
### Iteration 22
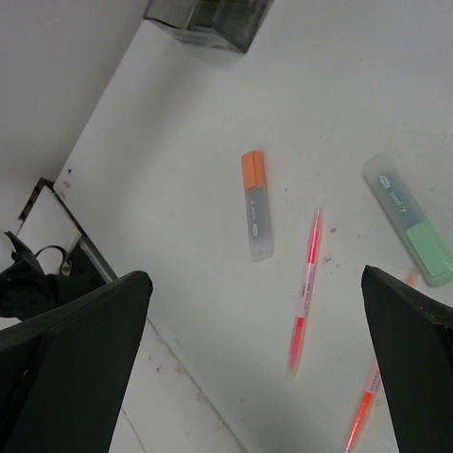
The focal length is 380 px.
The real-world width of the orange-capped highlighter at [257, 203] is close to 23 millimetres.

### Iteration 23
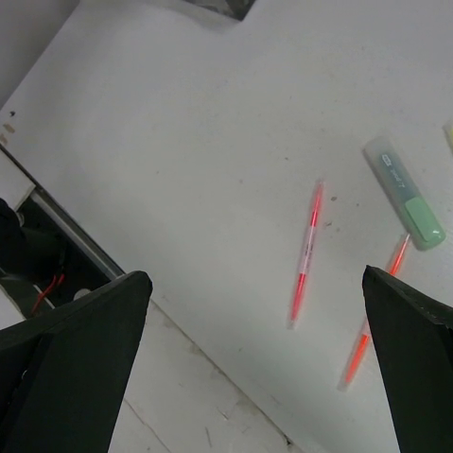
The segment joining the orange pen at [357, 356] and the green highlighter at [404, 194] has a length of 153 millimetres.
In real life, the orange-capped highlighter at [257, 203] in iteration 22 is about 116 millimetres long.
